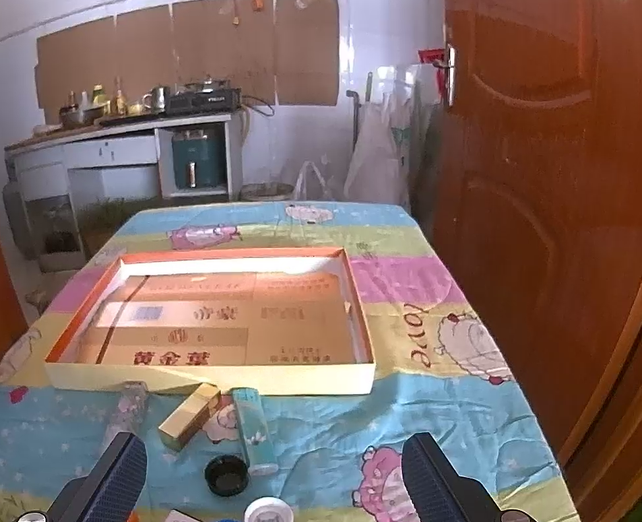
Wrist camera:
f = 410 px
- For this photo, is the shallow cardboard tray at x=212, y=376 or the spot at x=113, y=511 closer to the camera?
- The spot at x=113, y=511 is closer to the camera.
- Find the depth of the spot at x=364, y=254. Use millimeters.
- About 596 mm.
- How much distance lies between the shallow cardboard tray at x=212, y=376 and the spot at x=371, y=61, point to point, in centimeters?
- 217.8 cm or so.
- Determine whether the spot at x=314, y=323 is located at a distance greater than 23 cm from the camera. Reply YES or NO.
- YES
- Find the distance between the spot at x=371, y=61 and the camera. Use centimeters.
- 208.0 cm, roughly.
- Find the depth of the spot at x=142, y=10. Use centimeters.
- The depth is 184.1 cm.
